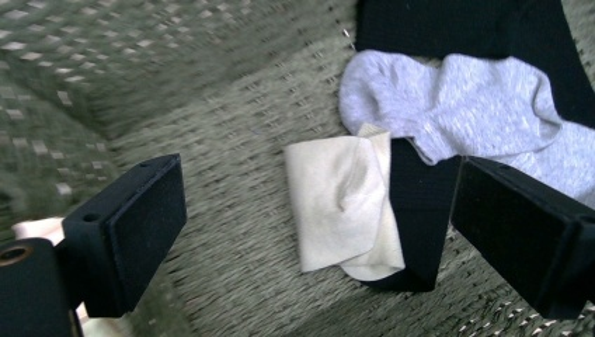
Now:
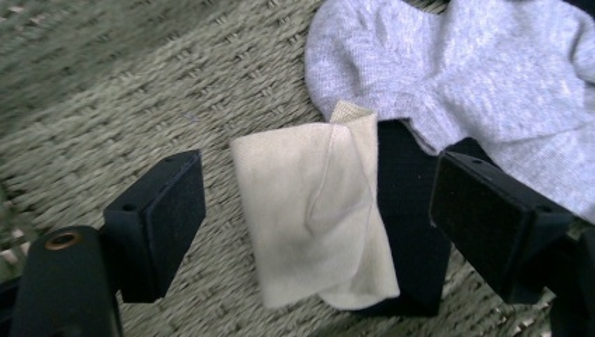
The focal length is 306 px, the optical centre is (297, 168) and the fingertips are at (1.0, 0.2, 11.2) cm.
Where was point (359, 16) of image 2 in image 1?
[379, 66]
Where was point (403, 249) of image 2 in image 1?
[408, 237]
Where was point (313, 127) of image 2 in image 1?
[346, 138]
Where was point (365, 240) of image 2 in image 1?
[380, 221]
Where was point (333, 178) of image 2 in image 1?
[359, 173]
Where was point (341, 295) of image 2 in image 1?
[360, 268]
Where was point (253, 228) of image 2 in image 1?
[299, 208]
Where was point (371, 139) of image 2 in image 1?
[386, 150]
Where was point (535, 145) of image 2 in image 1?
[505, 161]
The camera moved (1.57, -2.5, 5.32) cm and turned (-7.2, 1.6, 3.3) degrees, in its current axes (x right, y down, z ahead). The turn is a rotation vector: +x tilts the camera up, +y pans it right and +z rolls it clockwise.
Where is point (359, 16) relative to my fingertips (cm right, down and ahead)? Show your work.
Same point in image 1: (379, 66)
Lens distortion: small
Corrected for the turn = (379, 66) rotated by (7.2, -1.6, -3.3) degrees = (367, 17)
Disparity in x = 367 - 359 = 8 px, too small to triangulate
Depth by eye ≈ 14.1 cm
Right of the camera = (x - centre x) × depth / focal length = (359 - 297) × 14.1 / 306 = 2.9 cm
Down from the camera = (y - centre y) × depth / focal length = (16 - 168) × 14.1 / 306 = -7.0 cm
Offset = (right, down, depth) - fingertips = (2.9, -7.0, 14.1) - (1.0, 0.2, 11.2) = (1.9, -7.2, 2.9) cm
Would the fingertips close on that exact spot? no
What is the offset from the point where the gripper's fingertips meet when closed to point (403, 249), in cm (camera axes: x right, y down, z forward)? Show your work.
Same point in image 1: (408, 237)
Lens distortion: small
Corrected for the turn = (408, 237) rotated by (7.2, -1.6, -3.3) degrees = (399, 191)
Disparity in y = 191 - 249 = -58 px
Pixels from centre = 191 - 168 = 23 px
Depth = (focal length × move down - pixels from centre × move ahead) / disparity = (306 × (-2.5) - 23 × 5.32) / (-58) = (-765 - 122.36) / (-58) = -887.36 / (-58) = 15.3 cm
Right of the camera = (x - centre x) × depth / focal length = (403 - 297) × 15.3 / 306 = 5.3 cm
Down from the camera = (y - centre y) × depth / focal length = (249 - 168) × 15.3 / 306 = 4.0 cm
Offset = (right, down, depth) - fingertips = (5.3, 4.0, 15.3) - (1.0, 0.2, 11.2) = (4.3, 3.8, 4.1) cm
Would the fingertips close on that exact spot? no
